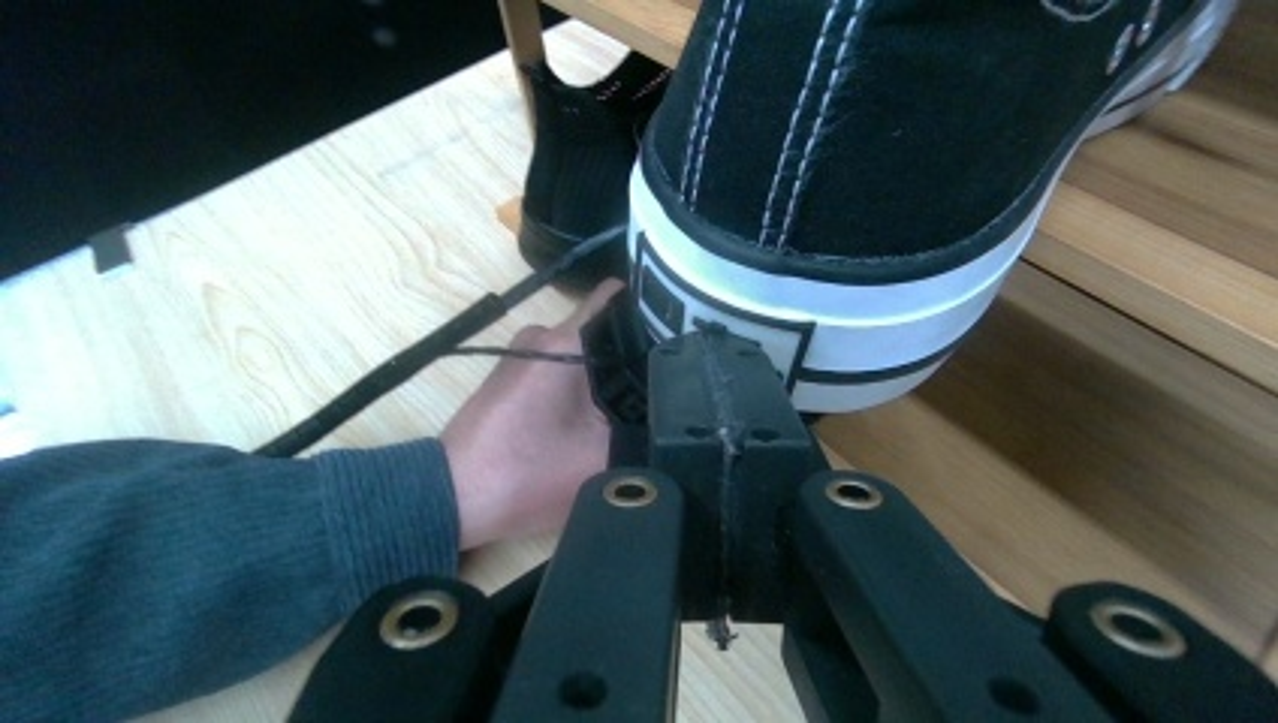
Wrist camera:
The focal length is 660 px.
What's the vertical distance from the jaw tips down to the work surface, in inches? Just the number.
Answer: 8.1
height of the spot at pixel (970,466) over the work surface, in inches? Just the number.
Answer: 0.0
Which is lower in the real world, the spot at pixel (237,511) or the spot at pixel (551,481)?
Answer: spot at pixel (551,481)
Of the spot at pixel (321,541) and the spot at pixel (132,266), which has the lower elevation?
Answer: spot at pixel (132,266)
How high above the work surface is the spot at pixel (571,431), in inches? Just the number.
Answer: 2.9
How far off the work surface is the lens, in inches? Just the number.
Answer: 11.8
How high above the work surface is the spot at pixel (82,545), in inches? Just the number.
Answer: 4.1
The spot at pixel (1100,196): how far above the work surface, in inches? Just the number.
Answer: 7.3
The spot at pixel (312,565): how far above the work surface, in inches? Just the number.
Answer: 2.9
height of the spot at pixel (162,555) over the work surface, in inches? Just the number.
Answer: 3.6
